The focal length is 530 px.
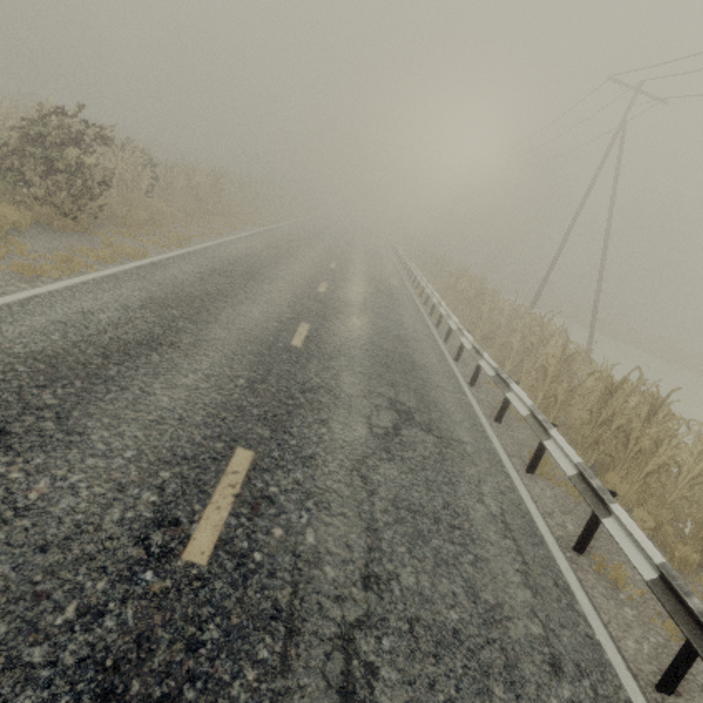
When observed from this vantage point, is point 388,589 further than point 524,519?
No

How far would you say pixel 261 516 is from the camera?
445 cm

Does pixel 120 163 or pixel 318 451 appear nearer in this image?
pixel 318 451

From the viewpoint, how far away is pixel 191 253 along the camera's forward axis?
14.3m

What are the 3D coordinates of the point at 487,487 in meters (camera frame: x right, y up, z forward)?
(1.79, -1.78, 6.68)

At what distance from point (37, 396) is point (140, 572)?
2.50m

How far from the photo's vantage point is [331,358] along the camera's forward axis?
943 cm

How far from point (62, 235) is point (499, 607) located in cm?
1173

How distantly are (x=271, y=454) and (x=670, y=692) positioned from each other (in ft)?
13.9

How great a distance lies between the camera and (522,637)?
4122 millimetres

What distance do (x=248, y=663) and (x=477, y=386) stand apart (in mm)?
9923

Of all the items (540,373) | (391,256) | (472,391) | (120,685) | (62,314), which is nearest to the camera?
(120,685)

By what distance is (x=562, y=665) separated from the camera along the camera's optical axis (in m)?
3.97

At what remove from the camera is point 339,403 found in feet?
24.7

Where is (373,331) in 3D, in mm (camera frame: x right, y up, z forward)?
(567, 445, 12683)

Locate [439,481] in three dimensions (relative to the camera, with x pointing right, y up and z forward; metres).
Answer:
(1.09, -1.58, 6.31)

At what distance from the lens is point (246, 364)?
7.70 meters

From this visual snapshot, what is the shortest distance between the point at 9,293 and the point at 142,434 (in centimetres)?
428

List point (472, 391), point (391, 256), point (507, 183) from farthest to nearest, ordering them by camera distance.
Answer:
point (507, 183), point (391, 256), point (472, 391)

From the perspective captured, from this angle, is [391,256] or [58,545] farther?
[391,256]

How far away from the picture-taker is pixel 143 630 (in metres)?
3.07

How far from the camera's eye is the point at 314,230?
34474 millimetres
